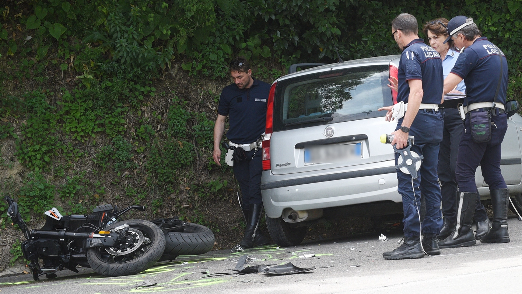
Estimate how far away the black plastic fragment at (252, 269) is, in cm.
803.1
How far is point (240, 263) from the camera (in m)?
8.922
